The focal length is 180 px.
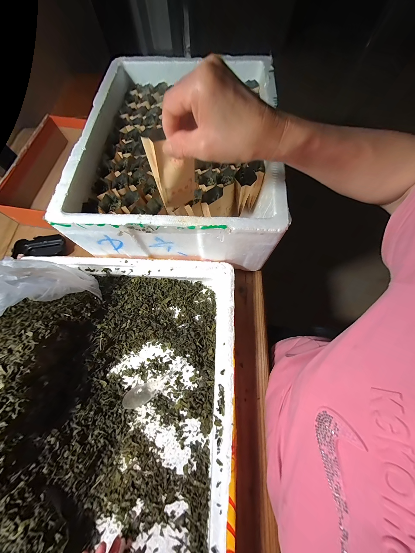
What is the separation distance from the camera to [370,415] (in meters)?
0.150

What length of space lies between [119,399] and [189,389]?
119 mm

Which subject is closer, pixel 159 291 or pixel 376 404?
pixel 376 404

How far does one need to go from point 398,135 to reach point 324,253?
830 mm

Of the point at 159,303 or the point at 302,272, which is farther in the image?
the point at 302,272

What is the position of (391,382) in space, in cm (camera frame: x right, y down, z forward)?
(14.9, 8.6, 14.8)

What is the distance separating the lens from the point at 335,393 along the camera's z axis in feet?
0.581

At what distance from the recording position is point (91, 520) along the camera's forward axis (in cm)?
25.8

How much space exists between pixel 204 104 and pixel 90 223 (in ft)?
0.720

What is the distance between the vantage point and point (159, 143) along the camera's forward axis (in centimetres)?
20.1

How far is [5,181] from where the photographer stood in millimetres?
417

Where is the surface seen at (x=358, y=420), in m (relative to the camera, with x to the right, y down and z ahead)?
(0.128, 0.123, 0.156)

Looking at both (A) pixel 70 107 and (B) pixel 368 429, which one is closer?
(B) pixel 368 429

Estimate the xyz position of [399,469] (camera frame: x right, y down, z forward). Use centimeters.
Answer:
(13.8, 13.9, 13.1)

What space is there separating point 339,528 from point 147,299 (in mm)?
347

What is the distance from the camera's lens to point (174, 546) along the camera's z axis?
0.827 feet

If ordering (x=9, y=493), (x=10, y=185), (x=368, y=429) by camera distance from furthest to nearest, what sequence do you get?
(x=10, y=185) > (x=9, y=493) > (x=368, y=429)

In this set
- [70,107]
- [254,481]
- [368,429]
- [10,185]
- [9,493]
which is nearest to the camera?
[368,429]

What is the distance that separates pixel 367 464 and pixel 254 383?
0.681ft

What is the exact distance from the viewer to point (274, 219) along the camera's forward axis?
26.9 centimetres

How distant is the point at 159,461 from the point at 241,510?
14.6 cm

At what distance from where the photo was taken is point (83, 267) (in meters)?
0.378

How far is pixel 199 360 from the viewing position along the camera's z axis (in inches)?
12.84
